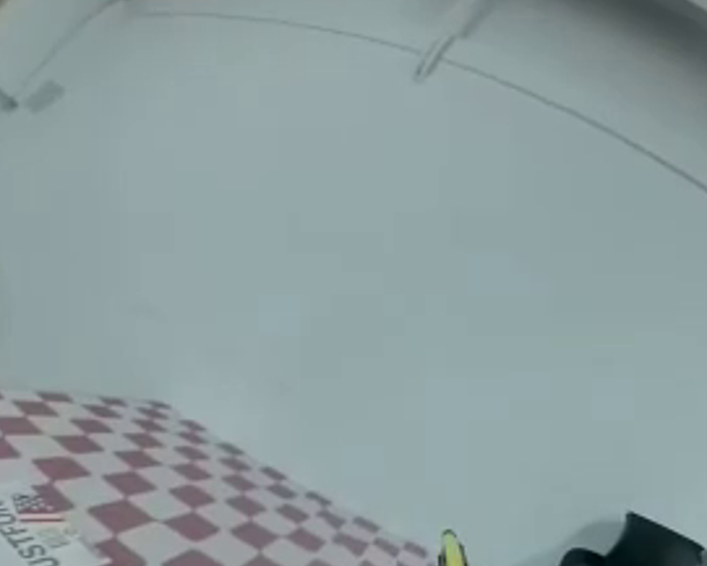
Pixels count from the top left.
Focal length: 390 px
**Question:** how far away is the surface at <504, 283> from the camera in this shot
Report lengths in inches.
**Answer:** about 40 in

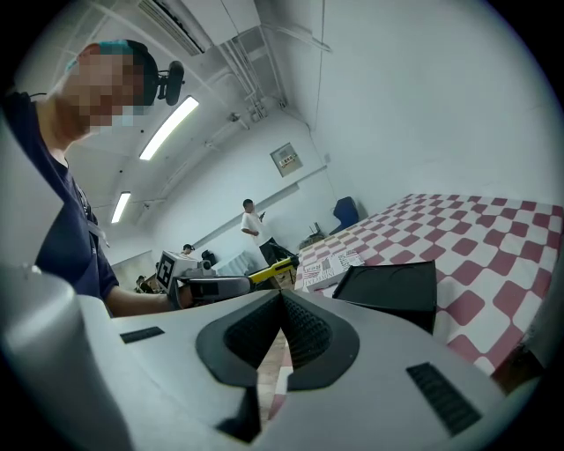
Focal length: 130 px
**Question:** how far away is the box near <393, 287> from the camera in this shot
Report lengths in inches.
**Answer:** about 9 in

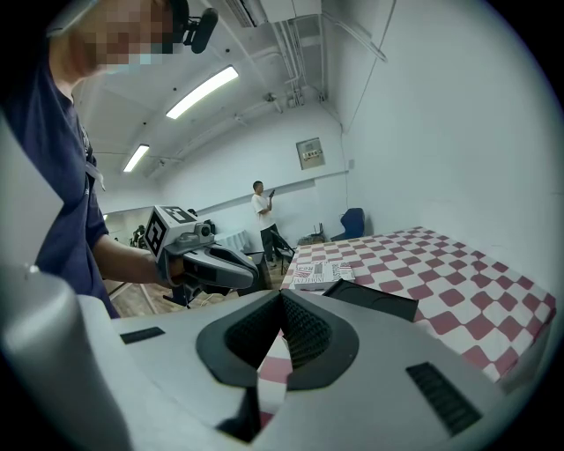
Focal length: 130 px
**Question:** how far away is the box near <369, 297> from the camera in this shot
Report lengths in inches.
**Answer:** about 12 in

